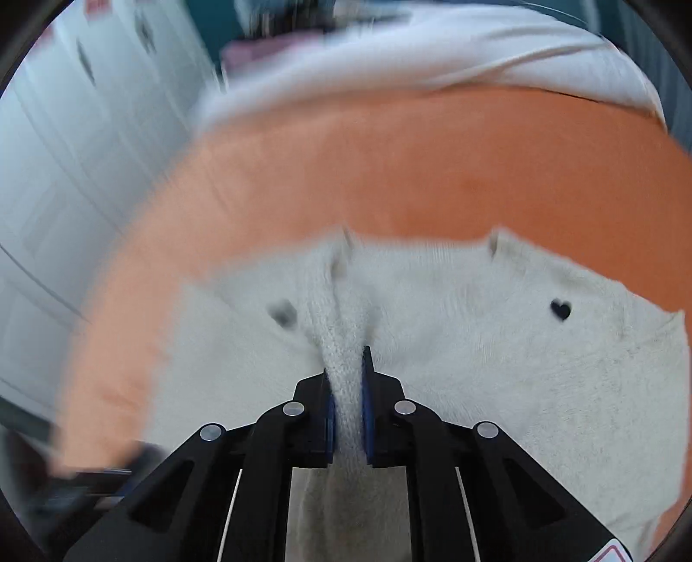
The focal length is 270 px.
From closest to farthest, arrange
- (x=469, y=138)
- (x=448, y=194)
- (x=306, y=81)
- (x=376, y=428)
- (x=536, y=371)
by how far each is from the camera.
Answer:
(x=376, y=428), (x=536, y=371), (x=448, y=194), (x=469, y=138), (x=306, y=81)

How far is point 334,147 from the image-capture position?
354mm

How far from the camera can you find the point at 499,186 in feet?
0.80

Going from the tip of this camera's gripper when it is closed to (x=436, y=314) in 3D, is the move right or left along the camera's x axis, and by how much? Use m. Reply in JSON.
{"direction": "right", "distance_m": 0.058}

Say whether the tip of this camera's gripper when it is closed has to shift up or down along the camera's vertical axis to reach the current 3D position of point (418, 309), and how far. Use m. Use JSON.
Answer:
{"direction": "up", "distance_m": 0.024}

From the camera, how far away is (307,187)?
309 millimetres

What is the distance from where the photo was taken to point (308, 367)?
17.5cm

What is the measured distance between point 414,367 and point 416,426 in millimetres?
87

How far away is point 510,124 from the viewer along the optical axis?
31.0 cm

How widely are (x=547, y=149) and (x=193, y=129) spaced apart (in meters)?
0.81

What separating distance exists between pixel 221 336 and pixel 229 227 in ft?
0.52

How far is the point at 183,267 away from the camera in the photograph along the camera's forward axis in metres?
0.29

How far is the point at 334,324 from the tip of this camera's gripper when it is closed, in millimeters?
47

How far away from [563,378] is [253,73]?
74.2cm

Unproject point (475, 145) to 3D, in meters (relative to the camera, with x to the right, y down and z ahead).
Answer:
(0.171, -0.196, 0.293)

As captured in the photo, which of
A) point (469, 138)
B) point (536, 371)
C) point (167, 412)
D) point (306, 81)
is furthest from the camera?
point (306, 81)

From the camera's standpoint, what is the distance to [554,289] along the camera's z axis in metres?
0.16

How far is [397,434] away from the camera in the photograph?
0.08 m

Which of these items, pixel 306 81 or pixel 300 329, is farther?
pixel 306 81

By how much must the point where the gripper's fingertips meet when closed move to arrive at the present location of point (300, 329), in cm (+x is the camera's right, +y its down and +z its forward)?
(-3.5, -0.9, 6.2)

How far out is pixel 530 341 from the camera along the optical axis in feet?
0.48

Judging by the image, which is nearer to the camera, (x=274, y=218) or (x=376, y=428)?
(x=376, y=428)

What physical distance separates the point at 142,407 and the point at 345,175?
350 millimetres

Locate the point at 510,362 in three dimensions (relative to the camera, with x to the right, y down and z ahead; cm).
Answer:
(10.3, 4.5, 14.4)

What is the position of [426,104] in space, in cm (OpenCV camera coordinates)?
(14.2, -33.8, 38.7)

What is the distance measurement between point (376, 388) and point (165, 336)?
0.24 m
